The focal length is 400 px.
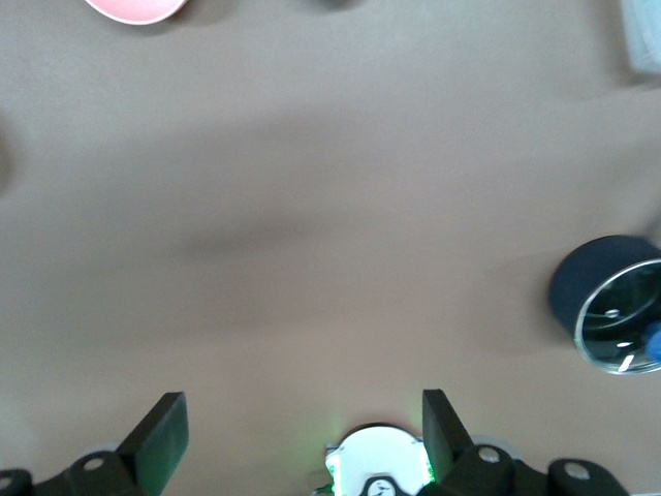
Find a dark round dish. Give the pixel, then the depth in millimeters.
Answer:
(610,311), 527 millimeters

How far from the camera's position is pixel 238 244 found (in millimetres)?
553

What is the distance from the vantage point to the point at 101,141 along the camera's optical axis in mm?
495

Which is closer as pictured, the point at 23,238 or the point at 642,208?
the point at 642,208

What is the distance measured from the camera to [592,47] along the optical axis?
0.44 metres

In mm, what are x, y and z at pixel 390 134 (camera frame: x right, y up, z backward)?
(70, 139, -483)

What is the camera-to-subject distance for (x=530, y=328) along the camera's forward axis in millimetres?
601

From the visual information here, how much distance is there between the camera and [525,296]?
57.6 centimetres

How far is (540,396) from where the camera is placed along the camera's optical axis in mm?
659

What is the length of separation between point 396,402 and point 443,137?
438 millimetres

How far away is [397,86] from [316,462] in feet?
2.17

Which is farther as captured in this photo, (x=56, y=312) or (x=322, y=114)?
(x=56, y=312)

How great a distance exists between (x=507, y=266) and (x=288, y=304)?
31.7 centimetres

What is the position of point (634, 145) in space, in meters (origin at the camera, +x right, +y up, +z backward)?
(0.365, 0.127, -0.479)

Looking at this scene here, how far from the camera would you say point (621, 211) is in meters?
0.52

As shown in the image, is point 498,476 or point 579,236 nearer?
point 498,476

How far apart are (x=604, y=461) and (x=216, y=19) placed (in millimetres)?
938

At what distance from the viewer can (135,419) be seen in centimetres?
70.8
